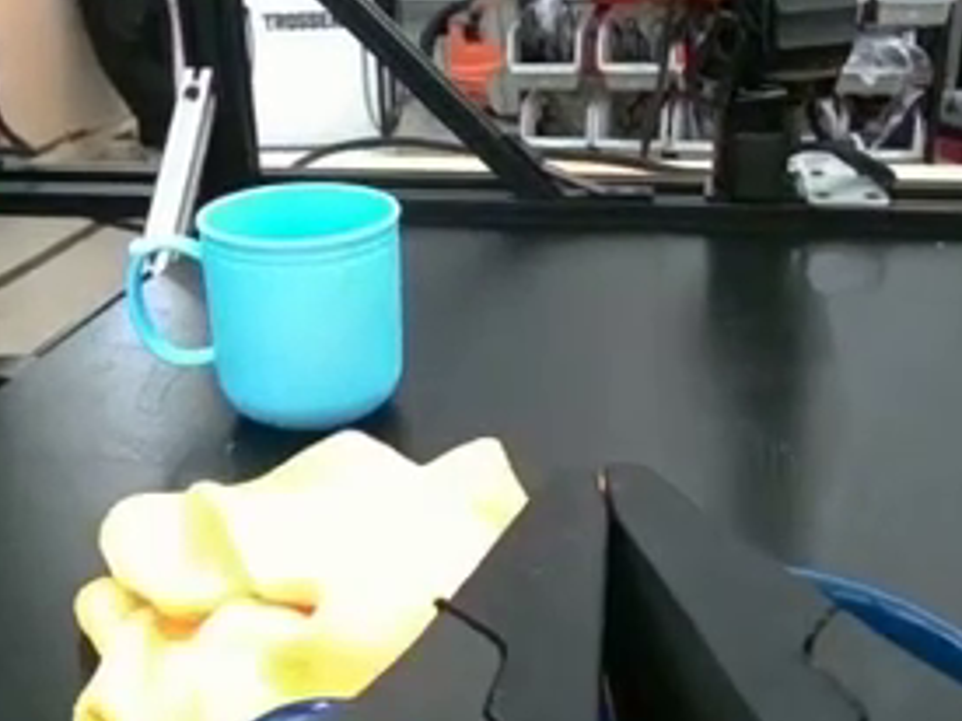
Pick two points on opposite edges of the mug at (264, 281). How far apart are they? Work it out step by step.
Actual size ≈ 10.6 cm
Edge pixels: (264, 190), (264, 421)
Size in pixels = 421 - 190 = 231 px
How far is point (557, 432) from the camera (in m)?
0.504
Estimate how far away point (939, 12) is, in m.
2.507
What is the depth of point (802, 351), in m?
0.574
